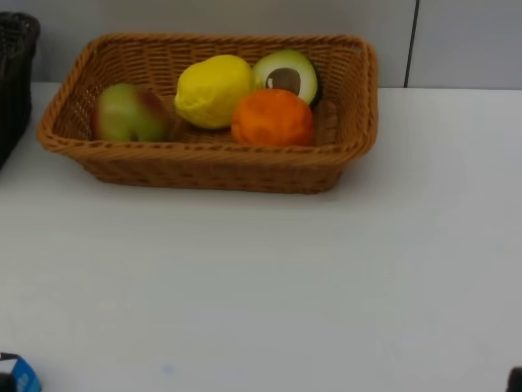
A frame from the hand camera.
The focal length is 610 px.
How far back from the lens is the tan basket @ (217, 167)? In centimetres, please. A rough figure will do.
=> 52 centimetres.
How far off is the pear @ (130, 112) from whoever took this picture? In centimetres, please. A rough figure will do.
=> 53 centimetres.
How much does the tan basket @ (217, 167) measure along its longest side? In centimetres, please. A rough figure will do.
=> 29 centimetres.
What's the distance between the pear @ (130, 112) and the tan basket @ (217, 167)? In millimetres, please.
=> 89 millimetres.
